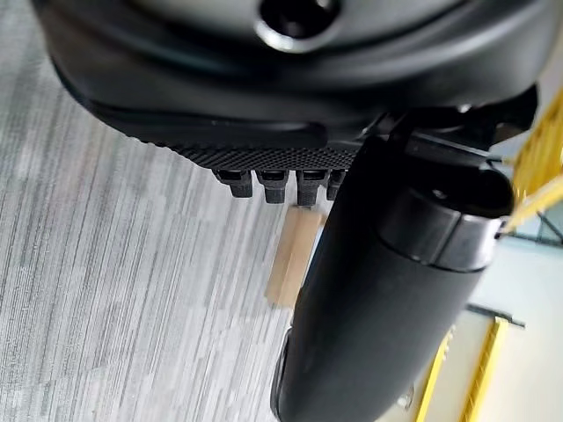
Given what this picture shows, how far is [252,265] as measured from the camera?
120.0 cm

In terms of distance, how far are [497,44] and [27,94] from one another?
708 mm

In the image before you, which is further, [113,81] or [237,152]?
[237,152]

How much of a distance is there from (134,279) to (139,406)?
17.54 inches

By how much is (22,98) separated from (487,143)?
709mm

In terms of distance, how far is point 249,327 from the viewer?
128.8cm

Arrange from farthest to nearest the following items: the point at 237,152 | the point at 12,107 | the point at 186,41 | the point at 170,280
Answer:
the point at 170,280 → the point at 12,107 → the point at 237,152 → the point at 186,41

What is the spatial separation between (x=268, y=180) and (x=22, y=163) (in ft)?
1.994

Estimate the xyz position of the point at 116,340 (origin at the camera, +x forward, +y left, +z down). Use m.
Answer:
(0.736, 0.489, 0.329)

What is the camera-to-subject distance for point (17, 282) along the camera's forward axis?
525 mm

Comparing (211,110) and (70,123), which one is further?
(70,123)

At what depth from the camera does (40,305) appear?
0.567m

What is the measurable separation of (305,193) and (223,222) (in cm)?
84.6

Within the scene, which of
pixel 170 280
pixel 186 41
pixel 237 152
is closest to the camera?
pixel 186 41

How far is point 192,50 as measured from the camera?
4.7cm

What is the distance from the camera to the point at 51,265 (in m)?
0.570

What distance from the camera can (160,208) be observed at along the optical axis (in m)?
0.758

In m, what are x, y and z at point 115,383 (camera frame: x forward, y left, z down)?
(0.757, 0.507, 0.463)

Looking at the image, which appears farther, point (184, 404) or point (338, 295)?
point (184, 404)

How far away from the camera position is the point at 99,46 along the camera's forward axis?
4.7 cm

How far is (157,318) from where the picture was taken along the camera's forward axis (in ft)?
2.729

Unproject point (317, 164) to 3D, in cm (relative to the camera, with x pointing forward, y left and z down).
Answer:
(10.1, -0.9, -2.2)

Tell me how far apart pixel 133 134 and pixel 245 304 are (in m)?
1.242
